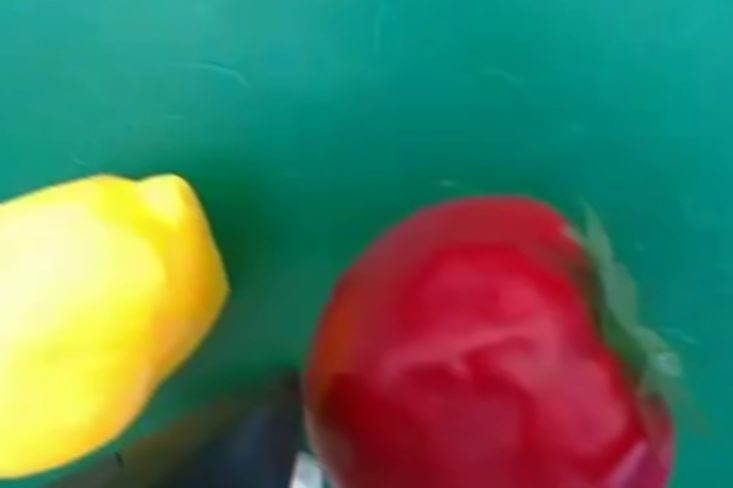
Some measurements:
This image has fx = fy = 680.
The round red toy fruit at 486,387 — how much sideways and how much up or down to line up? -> 0.8cm to the left, 0.6cm up
